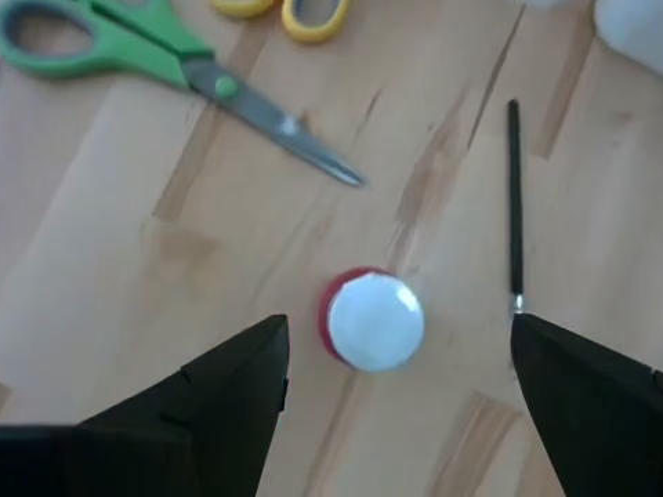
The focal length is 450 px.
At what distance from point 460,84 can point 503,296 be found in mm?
116

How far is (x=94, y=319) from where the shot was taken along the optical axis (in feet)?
0.71

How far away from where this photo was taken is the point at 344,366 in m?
0.22

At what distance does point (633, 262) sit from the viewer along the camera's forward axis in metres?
0.23

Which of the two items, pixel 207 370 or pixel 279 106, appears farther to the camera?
pixel 279 106

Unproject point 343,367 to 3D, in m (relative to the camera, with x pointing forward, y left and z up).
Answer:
(0.221, -0.006, -0.059)

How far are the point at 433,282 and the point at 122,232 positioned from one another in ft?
0.51

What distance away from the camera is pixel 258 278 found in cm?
22.3

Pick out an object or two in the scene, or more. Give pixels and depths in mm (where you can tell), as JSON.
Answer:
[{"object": "thin brush", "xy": [515, 193], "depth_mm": 233}, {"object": "red paint bottle", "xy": [373, 320]}]

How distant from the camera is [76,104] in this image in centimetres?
22.6

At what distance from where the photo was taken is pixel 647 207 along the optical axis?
239mm

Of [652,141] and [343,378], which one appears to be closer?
[343,378]

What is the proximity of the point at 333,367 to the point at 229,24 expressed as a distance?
0.18 meters

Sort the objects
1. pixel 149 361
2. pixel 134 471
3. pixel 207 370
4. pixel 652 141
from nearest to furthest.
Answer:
pixel 134 471
pixel 207 370
pixel 149 361
pixel 652 141

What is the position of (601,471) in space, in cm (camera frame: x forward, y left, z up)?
(7.1, -4.5, -3.7)

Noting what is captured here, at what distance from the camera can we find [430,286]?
0.746 ft

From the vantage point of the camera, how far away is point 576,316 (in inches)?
9.06

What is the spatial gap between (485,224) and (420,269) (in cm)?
4.3
